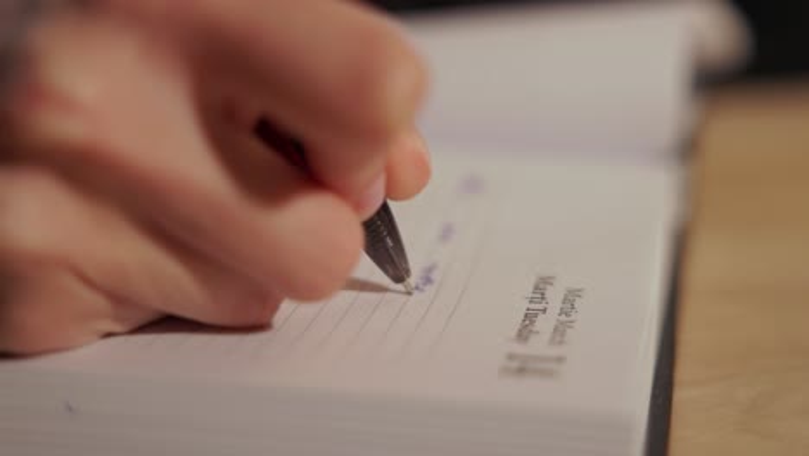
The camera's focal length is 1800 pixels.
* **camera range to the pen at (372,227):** 37.0 centimeters
